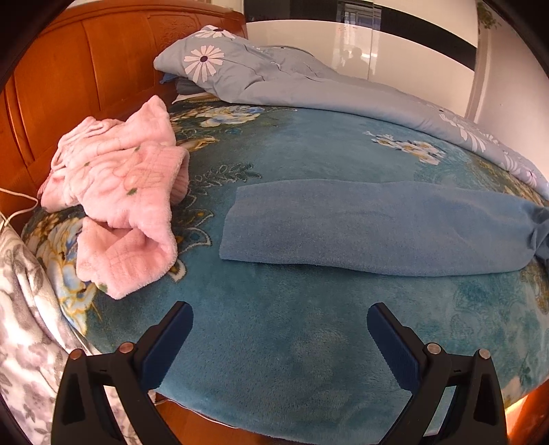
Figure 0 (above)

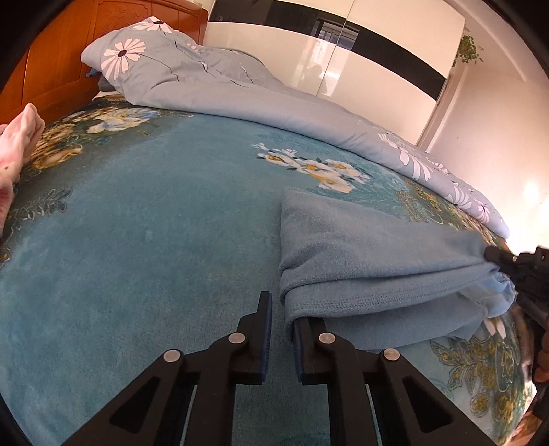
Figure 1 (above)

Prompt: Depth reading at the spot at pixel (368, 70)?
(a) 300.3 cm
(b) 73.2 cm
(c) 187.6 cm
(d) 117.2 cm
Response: (d)

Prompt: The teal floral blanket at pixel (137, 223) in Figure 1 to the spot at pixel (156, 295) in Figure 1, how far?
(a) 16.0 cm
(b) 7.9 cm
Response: (b)

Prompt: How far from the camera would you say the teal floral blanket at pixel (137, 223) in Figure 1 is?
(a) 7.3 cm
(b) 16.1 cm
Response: (b)

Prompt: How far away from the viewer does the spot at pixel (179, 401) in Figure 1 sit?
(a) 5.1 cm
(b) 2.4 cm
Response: (a)

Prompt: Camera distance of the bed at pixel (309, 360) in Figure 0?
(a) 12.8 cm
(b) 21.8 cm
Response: (a)

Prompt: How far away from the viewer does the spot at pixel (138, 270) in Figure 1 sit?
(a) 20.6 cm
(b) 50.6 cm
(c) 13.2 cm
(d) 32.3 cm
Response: (c)

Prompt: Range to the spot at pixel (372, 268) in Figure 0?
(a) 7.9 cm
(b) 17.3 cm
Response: (b)

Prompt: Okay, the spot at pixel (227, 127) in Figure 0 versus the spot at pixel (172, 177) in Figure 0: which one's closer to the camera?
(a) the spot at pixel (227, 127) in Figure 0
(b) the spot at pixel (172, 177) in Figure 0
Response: (b)

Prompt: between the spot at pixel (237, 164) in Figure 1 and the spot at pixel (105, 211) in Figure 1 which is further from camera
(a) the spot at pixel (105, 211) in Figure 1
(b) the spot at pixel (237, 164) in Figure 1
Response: (b)

